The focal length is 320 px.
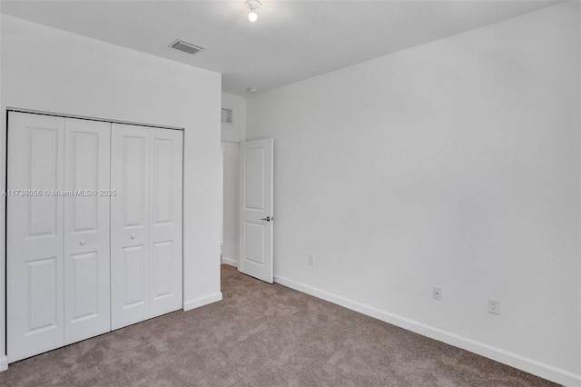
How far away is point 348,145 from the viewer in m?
3.63

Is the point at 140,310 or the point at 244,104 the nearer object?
the point at 140,310

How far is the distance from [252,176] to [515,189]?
3.20m

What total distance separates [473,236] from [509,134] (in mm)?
881

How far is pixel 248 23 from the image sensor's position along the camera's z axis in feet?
8.45

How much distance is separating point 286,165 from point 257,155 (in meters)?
0.51

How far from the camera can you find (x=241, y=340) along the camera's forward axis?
2883mm

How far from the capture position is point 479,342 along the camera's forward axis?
268cm

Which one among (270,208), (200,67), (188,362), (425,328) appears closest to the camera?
(188,362)

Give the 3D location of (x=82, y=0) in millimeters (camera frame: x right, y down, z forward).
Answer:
(-1493, -1382, 2262)

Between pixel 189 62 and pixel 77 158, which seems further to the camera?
pixel 189 62

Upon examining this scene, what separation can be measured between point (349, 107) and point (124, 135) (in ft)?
7.87

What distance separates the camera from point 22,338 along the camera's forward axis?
2.57 metres

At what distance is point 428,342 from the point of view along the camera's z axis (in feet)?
9.42

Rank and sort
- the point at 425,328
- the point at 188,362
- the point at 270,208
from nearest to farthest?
the point at 188,362, the point at 425,328, the point at 270,208

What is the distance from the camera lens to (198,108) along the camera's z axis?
3.59 meters

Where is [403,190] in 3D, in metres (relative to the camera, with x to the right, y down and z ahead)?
(1.13, -0.03, 3.17)

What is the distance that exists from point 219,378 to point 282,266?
2178mm

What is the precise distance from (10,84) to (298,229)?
3.19 meters

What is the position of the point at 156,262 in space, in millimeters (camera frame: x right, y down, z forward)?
(-1426, 739, 3361)

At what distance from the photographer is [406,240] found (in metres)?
3.15

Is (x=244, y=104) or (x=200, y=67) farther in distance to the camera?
(x=244, y=104)

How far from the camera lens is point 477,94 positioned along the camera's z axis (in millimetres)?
2688
